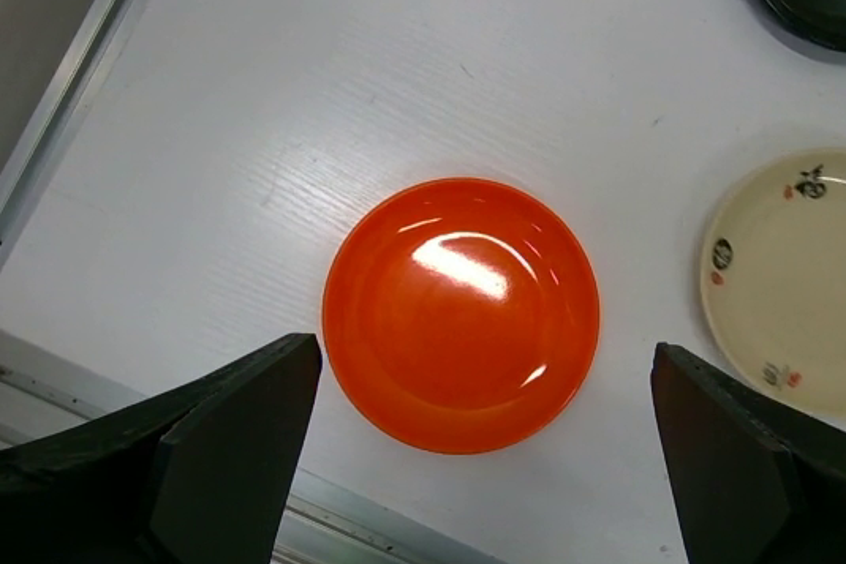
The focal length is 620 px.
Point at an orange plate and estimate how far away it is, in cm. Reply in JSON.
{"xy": [462, 293], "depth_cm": 34.9}
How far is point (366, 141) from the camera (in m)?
0.35
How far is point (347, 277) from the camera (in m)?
0.33
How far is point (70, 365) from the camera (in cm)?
33.3
